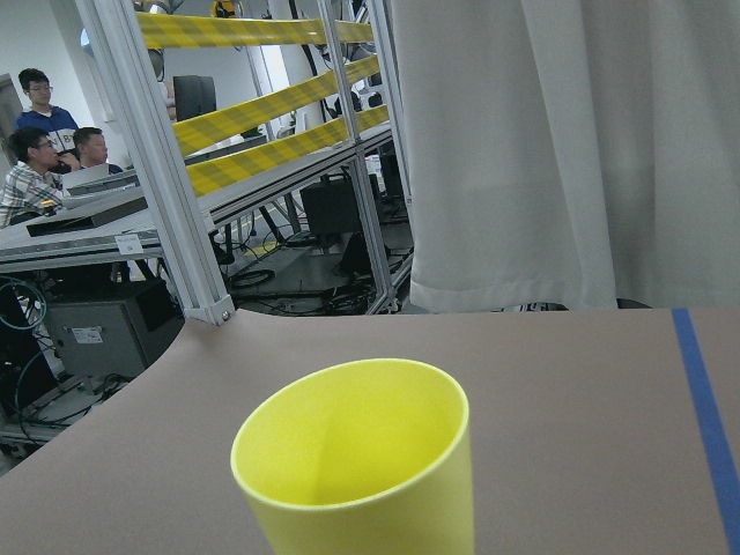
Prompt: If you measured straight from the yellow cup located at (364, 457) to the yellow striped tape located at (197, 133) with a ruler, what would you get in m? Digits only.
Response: 1.418

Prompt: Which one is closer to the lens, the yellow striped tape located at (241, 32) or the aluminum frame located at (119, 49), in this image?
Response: aluminum frame

